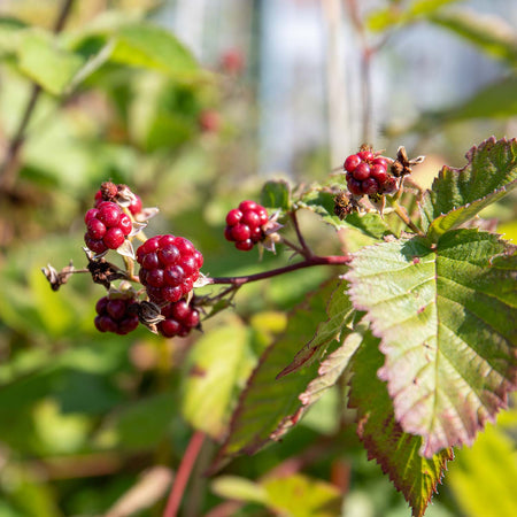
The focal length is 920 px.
For the green leaf at [271, 392] versus the red unripe blackberry at [168, 267], closer to the camera is the red unripe blackberry.
Relative to the camera, the plant stem at [285, 269] sits at a depth of 20.9 centimetres.
The real-world width of the red unripe blackberry at [168, 267] is close to 1.4 centimetres.
